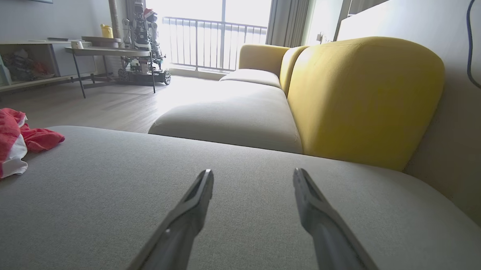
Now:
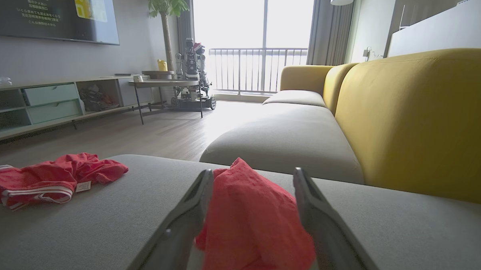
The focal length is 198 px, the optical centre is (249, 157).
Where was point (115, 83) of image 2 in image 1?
[48, 49]
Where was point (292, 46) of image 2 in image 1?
[252, 23]
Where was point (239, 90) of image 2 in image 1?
[197, 66]
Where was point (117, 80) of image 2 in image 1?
[50, 45]
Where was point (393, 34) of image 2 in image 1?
[342, 21]
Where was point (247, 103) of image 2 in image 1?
[205, 80]
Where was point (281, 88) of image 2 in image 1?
[240, 66]
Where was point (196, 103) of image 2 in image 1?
[148, 77]
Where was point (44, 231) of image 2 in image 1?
out of view
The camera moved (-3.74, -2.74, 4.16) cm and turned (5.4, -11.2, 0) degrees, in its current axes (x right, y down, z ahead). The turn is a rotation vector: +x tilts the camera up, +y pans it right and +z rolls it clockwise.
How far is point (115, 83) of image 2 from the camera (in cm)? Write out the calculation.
In image 1: (48, 49)
Lens distortion: too large to triangulate
Estimated depth ≈ 226.8 cm
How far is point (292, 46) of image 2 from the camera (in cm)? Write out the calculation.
In image 1: (252, 23)
Lens distortion: small
With the camera's turn undone = (252, 23) rotated by (-5.4, 11.2, 0) degrees = (290, 46)
Shift in x = 290 − 292 = -2 px, too small to triangulate
Estimated depth ≈ 358.1 cm
